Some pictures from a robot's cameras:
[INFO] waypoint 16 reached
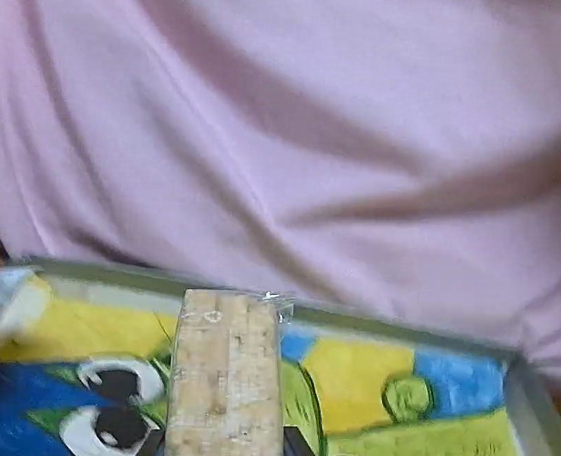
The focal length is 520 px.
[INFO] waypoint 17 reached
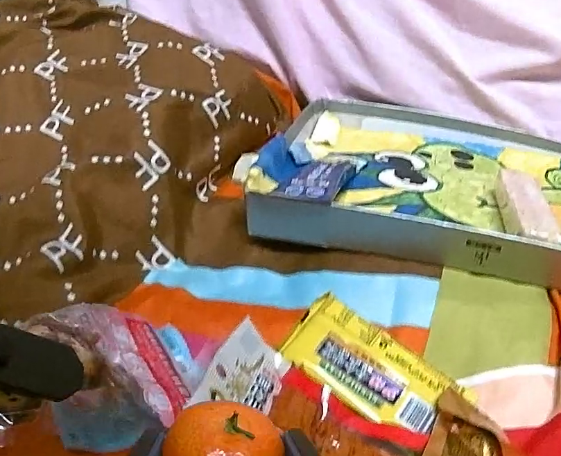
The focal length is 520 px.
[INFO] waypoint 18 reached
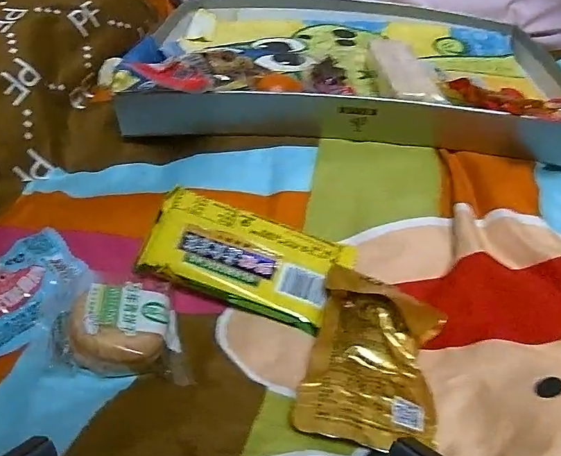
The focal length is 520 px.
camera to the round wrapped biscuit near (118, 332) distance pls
22.0 cm.
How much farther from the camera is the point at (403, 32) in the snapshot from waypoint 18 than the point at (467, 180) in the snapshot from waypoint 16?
18.7 cm.
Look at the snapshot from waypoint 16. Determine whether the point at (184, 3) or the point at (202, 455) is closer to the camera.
The point at (202, 455).
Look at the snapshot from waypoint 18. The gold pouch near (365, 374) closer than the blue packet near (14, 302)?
Yep.
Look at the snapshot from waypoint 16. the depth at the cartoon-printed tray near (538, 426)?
26.4 cm.
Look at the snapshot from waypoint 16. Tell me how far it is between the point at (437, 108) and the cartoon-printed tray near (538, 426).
20.6 cm.
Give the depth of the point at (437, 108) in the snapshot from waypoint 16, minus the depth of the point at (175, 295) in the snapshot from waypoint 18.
5.0 cm.
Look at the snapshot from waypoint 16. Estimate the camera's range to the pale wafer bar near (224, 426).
12.0 cm.
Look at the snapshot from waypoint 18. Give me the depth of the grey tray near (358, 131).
33.4 cm.
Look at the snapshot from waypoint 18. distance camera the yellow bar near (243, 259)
26.8 cm.
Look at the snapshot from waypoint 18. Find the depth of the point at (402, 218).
28.9 cm.
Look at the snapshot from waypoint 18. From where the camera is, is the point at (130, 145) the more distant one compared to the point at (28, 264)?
Yep.
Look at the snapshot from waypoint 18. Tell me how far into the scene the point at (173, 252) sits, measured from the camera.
26.5 cm.
